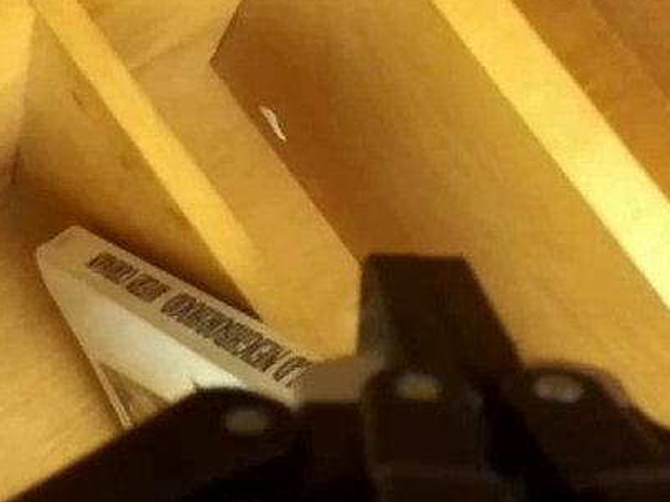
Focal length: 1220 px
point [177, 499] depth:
10.7 cm
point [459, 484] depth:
10.5 cm
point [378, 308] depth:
15.3 cm
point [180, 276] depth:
29.6 cm
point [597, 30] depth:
48.0 cm
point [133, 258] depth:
31.3 cm
